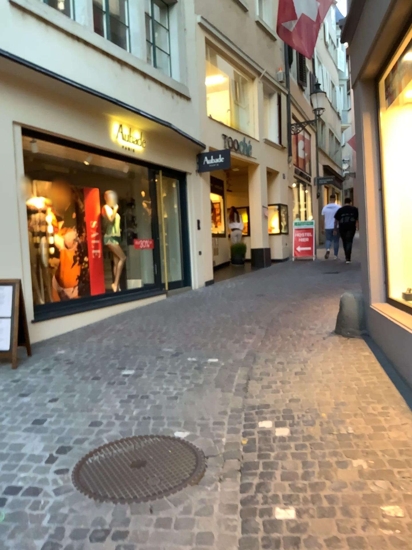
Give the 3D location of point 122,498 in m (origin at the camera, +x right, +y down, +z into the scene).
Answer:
(-0.40, 1.12, 2.25)

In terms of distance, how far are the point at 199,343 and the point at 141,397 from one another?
155 centimetres

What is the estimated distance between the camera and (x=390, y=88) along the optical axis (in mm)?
4070

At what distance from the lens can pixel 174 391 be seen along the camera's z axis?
364 centimetres

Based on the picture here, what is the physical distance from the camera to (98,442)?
2.83 meters

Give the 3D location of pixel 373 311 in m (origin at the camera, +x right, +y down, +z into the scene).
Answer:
(1.60, 0.40, 4.40)

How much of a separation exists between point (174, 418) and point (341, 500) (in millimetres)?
1309

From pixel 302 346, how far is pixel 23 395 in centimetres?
266

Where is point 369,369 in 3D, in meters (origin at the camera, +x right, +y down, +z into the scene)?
(1.37, 0.84, 3.85)

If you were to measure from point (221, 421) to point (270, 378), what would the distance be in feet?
2.92

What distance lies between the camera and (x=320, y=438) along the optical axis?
274 cm

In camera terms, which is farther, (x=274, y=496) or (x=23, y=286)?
(x=23, y=286)

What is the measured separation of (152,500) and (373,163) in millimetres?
3821

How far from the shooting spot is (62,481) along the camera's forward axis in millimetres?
2416

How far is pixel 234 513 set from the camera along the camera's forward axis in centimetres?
212

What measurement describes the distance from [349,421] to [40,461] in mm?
1878

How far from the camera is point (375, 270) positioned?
15.5 feet

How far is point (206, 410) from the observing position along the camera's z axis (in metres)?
3.27

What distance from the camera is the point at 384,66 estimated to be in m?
3.96

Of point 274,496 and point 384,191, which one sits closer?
point 274,496
